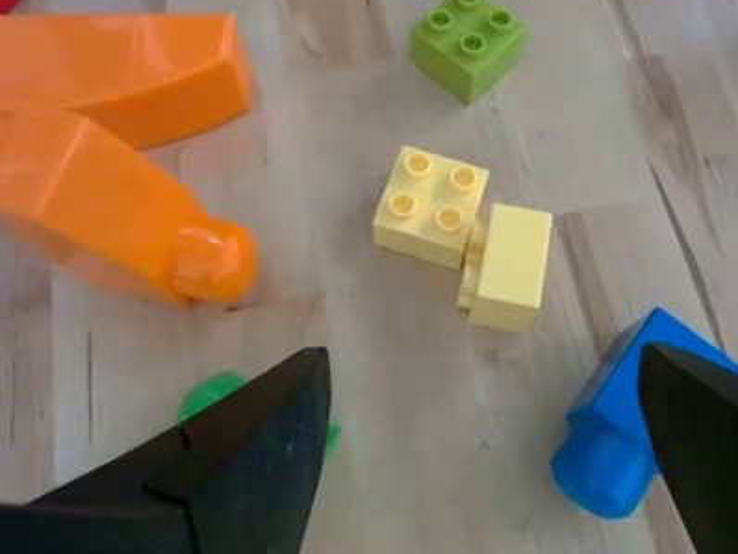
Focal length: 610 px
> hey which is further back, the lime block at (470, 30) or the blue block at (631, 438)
the lime block
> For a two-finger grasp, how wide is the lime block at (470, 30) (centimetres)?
~3.7 centimetres
